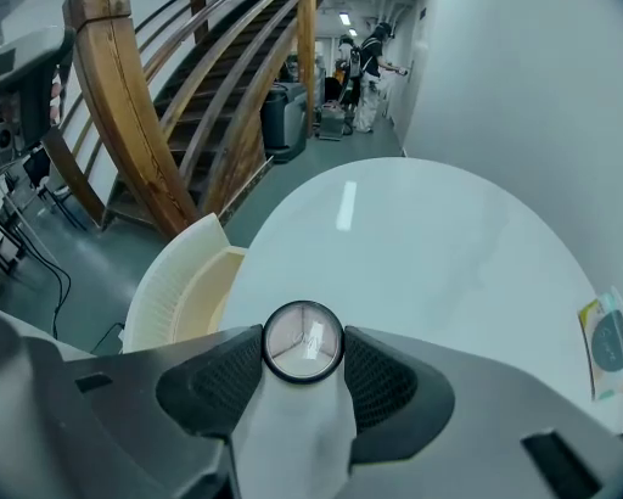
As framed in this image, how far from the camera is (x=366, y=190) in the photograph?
218 millimetres

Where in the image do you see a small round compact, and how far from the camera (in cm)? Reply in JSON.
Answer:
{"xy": [303, 343], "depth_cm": 9.9}

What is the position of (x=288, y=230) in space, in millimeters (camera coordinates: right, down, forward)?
(-22, -18, 176)

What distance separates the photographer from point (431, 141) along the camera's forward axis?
111.4 cm

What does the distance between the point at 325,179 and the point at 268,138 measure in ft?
5.232

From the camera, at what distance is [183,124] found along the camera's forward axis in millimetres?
1035

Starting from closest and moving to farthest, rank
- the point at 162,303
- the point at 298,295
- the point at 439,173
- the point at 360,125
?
the point at 298,295, the point at 162,303, the point at 439,173, the point at 360,125

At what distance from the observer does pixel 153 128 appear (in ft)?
1.331

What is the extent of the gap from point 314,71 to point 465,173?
7.452 ft

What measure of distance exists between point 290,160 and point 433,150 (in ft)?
4.141

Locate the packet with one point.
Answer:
(610, 343)

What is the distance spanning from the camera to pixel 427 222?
0.191m

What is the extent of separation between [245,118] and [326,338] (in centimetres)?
140.3

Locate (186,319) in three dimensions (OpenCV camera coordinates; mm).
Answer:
(-207, 119, 263)

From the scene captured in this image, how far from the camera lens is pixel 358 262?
0.521 feet

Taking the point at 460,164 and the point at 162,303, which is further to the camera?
the point at 460,164

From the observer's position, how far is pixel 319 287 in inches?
5.68

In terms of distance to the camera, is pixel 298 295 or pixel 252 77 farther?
pixel 252 77

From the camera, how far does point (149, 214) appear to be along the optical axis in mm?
586
